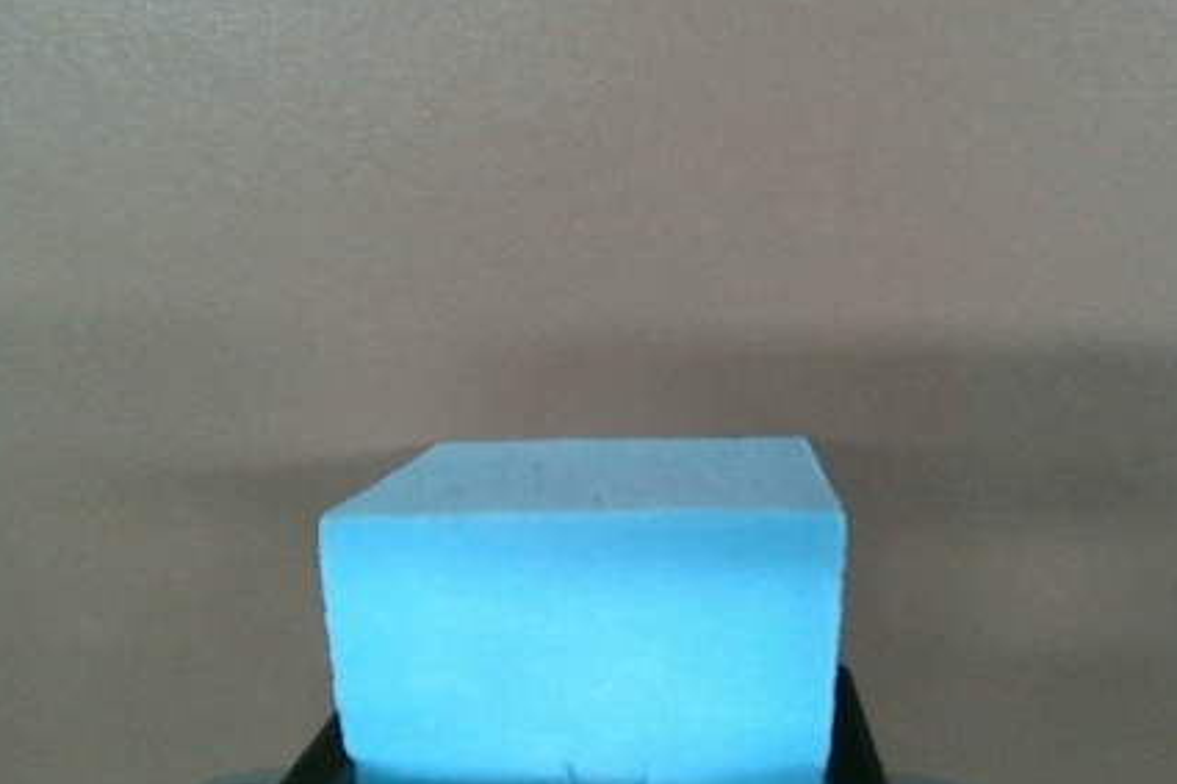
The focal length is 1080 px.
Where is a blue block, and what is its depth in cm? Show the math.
Location: (582, 630)
Endpoints: (342, 713), (832, 713)
Apparent span = 832 - 342 = 490 px
Actual span ~ 5.6 cm
Depth = focal length * actual span / apparent span = 1080 * 5.6 / 490 = 12.3 cm
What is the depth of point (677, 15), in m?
0.170
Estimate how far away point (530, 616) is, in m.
0.119
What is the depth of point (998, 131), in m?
0.174
